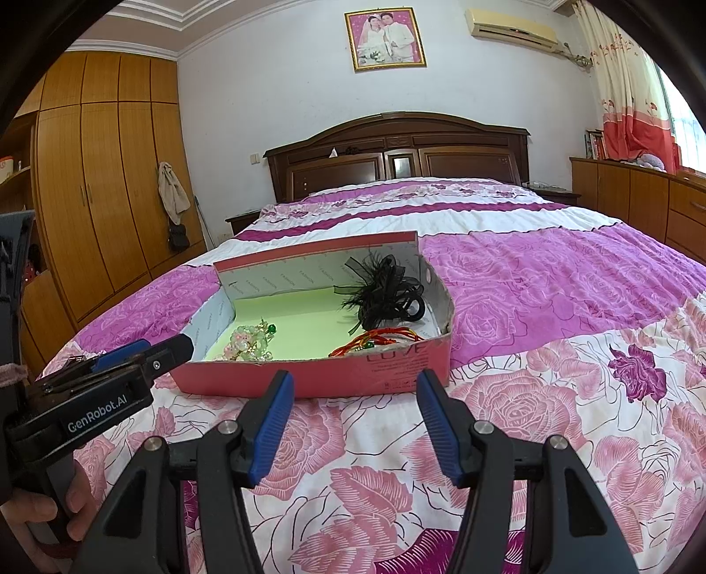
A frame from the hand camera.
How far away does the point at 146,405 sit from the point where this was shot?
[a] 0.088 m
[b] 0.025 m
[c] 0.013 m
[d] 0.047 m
a
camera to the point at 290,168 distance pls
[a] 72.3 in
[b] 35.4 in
a
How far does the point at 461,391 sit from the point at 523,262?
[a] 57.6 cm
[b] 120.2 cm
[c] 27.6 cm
c
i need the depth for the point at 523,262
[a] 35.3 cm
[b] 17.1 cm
a
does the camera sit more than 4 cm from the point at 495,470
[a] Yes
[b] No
a
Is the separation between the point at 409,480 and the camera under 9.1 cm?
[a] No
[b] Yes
a
